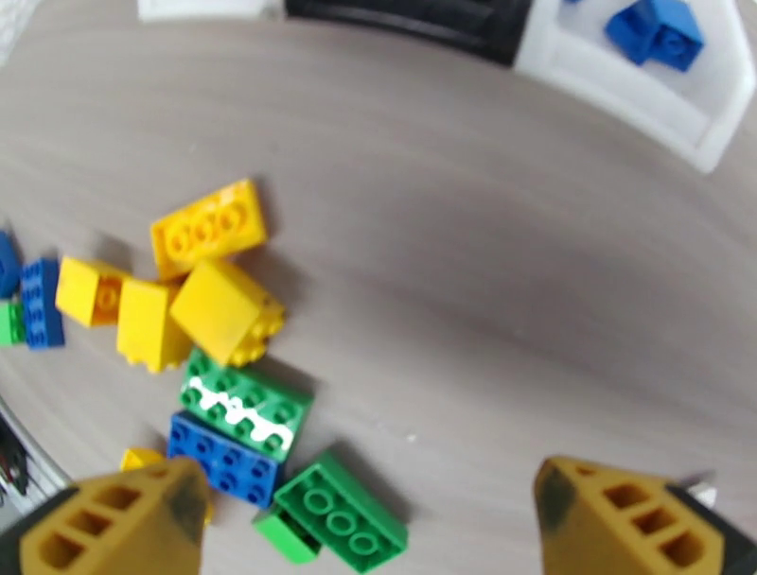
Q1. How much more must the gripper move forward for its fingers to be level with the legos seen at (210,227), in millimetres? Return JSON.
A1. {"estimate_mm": 121}

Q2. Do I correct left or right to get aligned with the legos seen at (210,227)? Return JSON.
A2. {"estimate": "left"}

